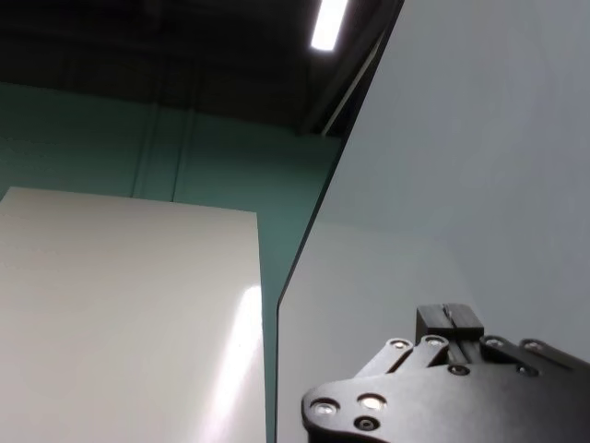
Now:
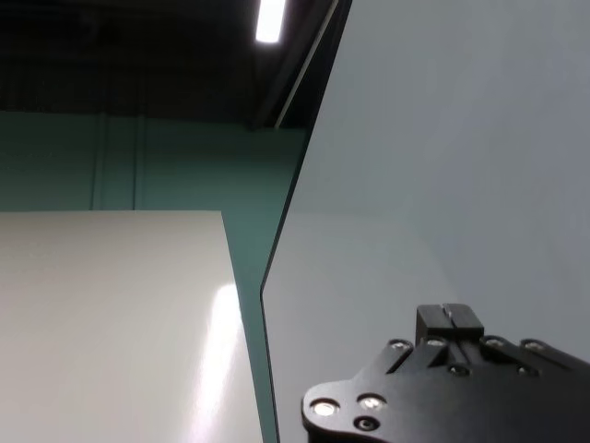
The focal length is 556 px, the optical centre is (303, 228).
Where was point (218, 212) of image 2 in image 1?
[253, 214]
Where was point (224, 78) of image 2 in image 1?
[277, 80]
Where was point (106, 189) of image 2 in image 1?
[148, 178]
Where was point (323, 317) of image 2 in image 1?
[330, 346]
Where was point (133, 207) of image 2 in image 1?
[172, 198]
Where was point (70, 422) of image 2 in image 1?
[81, 406]
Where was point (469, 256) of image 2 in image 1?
hidden
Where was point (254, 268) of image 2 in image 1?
[282, 273]
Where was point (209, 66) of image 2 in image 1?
[264, 67]
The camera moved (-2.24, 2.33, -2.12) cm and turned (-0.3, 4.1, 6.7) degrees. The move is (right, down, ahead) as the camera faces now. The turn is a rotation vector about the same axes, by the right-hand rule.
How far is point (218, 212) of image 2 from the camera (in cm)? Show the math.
In image 1: (253, 214)
Lens distortion: small
Corrected for the turn = (253, 214) rotated by (0.3, -4.1, -6.7) degrees = (211, 219)
Shift in x = 211 - 218 = -7 px, too small to triangulate
Estimated depth ≈ 201.5 cm
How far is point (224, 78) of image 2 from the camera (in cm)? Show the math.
In image 1: (277, 80)
Lens distortion: small
Corrected for the turn = (277, 80) rotated by (0.3, -4.1, -6.7) degrees = (219, 82)
Shift in x = 219 - 224 = -5 px, too small to triangulate
Estimated depth ≈ 259.7 cm
